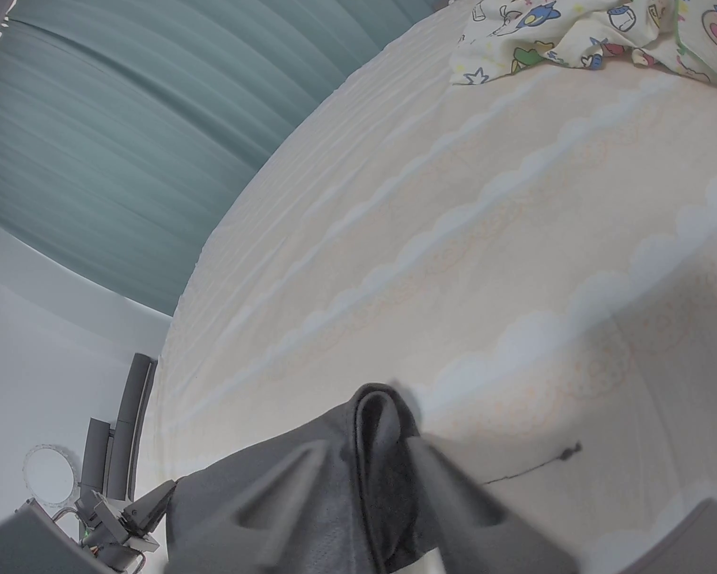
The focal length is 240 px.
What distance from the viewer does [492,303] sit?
0.302ft

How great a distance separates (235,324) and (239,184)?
136.1cm

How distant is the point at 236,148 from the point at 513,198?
150.0 centimetres

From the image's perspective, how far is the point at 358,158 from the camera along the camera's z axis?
0.855 feet

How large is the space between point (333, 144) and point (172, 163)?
1.378 meters

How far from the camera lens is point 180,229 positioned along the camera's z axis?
1449mm

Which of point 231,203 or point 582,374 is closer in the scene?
point 582,374

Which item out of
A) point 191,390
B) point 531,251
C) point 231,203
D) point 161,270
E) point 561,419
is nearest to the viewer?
point 561,419

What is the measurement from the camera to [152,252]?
4.944 ft

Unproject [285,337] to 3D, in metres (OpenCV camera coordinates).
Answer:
(-0.058, 0.040, 0.188)

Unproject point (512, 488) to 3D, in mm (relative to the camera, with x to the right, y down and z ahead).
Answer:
(50, 63, 55)

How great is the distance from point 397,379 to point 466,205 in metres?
0.098

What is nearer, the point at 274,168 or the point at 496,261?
the point at 496,261

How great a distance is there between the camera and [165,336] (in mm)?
1859

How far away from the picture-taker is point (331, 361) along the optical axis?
14.1 cm

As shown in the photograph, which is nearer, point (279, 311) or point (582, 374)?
point (582, 374)

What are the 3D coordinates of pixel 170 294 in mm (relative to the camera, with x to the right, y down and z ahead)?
(-1625, 30, 1818)

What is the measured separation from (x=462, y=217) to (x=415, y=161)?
8.3cm

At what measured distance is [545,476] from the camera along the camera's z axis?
0.165 feet

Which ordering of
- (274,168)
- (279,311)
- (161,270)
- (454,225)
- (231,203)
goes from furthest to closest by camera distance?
(161,270)
(231,203)
(274,168)
(279,311)
(454,225)

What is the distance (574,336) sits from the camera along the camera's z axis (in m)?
0.065

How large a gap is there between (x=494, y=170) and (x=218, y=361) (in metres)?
0.336

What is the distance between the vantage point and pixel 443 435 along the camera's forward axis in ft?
0.260
